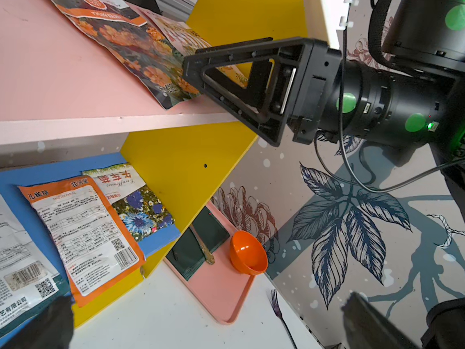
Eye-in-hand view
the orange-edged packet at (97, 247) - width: 3.7in
